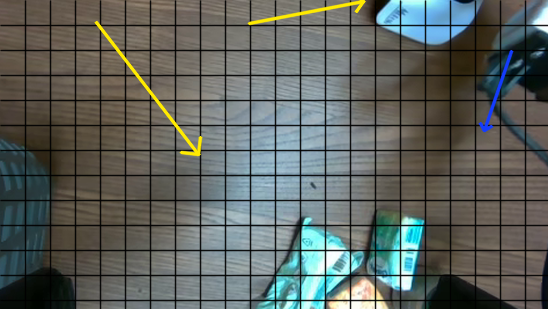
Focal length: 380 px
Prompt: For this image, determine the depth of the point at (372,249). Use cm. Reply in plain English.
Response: The depth is 43.1 cm.

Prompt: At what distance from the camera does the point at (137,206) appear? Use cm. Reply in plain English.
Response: Approximately 38.9 cm.

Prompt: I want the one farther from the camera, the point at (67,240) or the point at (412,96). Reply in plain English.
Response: The point at (412,96) is farther.

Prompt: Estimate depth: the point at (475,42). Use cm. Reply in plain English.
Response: Maybe 47.4 cm.

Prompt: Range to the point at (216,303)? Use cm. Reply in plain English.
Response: Around 40.5 cm.

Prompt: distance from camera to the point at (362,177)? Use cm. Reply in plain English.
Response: 44.1 cm from the camera.

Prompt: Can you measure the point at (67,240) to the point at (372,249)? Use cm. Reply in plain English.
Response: Approximately 33.1 cm.

